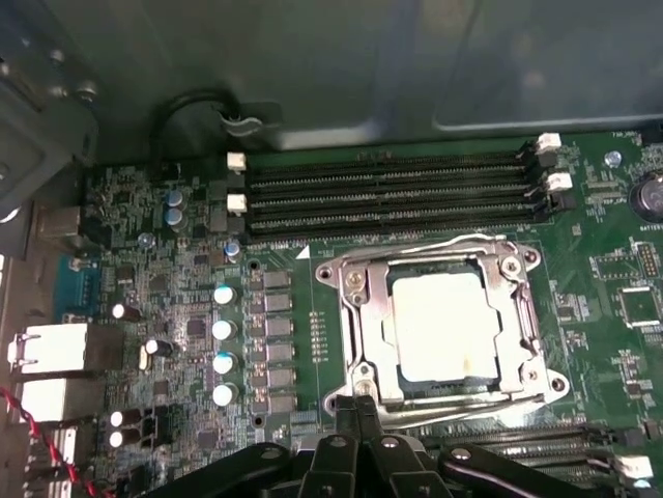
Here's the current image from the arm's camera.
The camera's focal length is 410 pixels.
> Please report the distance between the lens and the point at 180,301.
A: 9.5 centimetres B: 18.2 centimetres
B
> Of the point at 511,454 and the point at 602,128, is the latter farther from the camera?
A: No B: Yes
B
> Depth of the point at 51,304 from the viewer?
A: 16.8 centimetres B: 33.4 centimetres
A
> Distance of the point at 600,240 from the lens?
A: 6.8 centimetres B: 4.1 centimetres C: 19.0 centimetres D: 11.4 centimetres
C
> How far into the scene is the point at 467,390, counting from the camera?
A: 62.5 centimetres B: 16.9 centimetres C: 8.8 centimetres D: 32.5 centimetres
B
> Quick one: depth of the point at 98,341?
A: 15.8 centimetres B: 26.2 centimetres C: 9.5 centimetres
A
